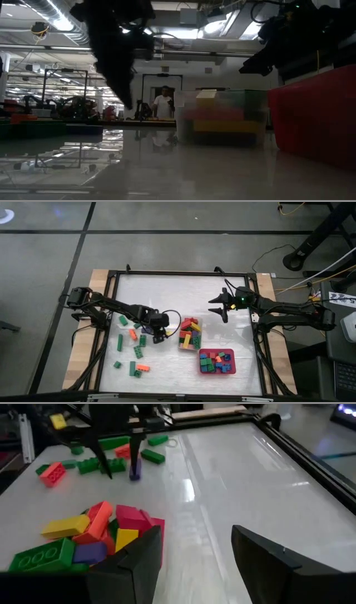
Along the viewing direction, how far away is point (129, 476) in mm?
Answer:
429 mm
Is point (190, 566) less than 600 mm from the camera? True or false?
Answer:
true
Which of point (236, 430) and point (141, 500) is the camera farther from?
Answer:
point (236, 430)
If you measured straight from point (56, 502) to point (189, 463) with a ruler, what would you get in mm?
Answer:
322 mm
Work out how far point (141, 500) is from point (236, 430). Use mm.
Answer:
420 mm
camera to point (337, 417) distance pls
Use mm.
Answer:
2380 mm
